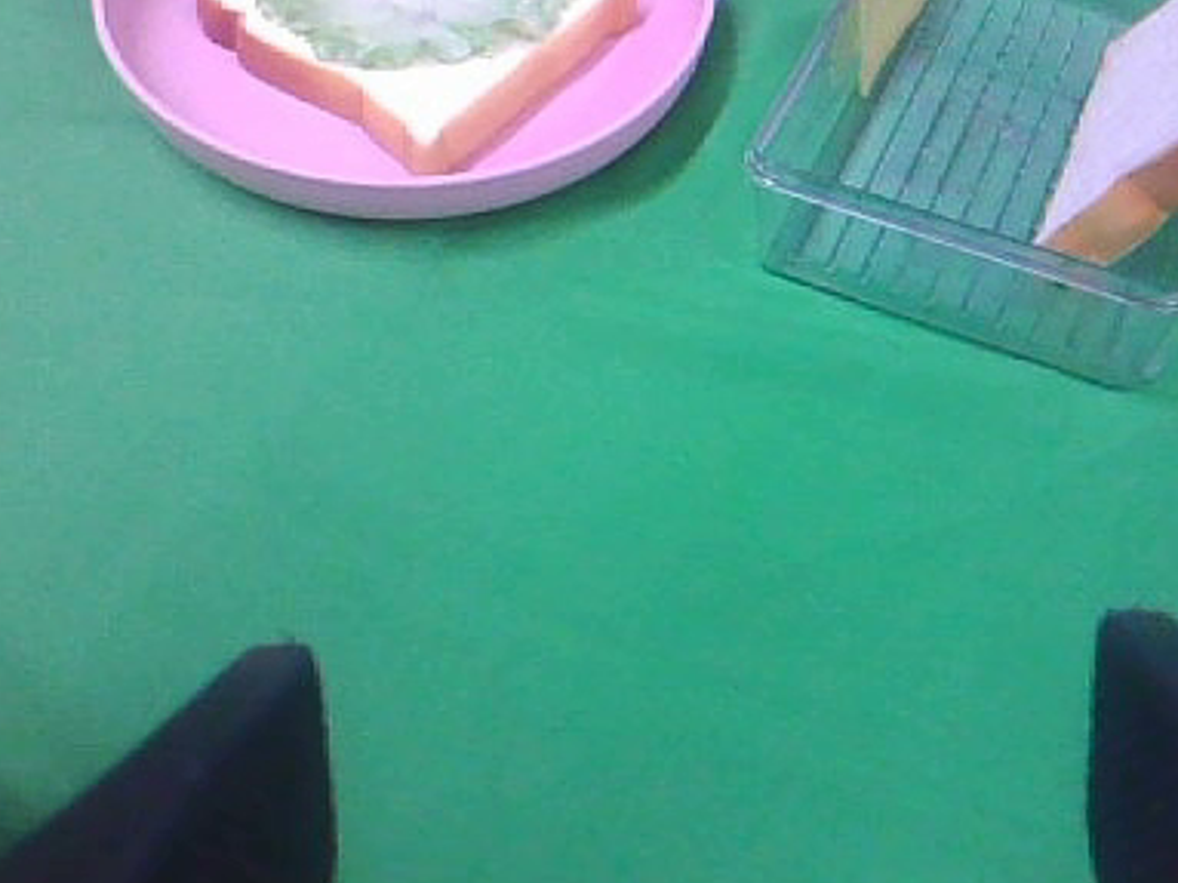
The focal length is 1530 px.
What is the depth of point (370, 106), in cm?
48.9
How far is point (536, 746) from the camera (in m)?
0.373
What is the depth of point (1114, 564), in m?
0.413
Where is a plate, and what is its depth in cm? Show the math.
Location: (247, 130)
Edges: (93, 6), (715, 6)
Apparent size = 715 − 93 = 622 px
Real size ≈ 20.1 cm
Distance from the camera = focal length × real size ÷ apparent size = 1530 × 20.1 ÷ 622 = 49.4 cm
